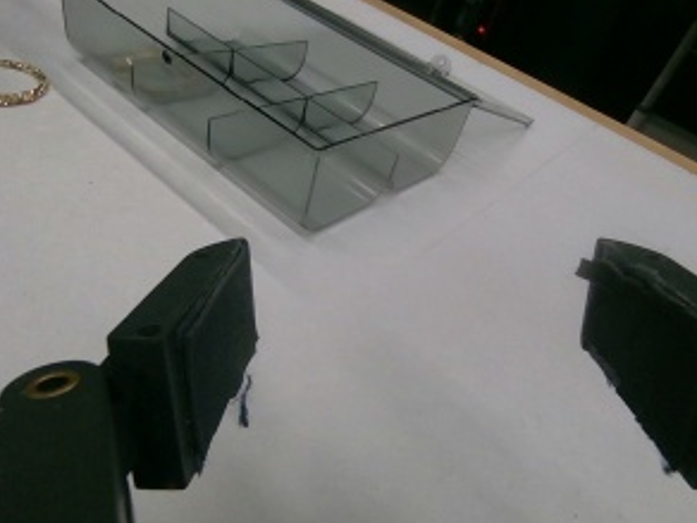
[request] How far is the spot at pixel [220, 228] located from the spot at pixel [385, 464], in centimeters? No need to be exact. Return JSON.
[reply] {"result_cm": 12}
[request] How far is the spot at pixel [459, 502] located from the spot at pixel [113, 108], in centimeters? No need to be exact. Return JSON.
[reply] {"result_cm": 24}
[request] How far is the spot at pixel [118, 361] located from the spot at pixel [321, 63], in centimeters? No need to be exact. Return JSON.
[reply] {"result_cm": 29}
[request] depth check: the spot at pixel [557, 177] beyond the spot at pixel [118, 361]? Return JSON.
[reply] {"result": true}
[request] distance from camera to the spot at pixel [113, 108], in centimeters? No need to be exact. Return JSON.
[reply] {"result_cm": 26}
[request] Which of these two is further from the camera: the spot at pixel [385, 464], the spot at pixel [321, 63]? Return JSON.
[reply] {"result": "spot at pixel [321, 63]"}
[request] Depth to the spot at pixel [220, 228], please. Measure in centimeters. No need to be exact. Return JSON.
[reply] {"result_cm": 22}
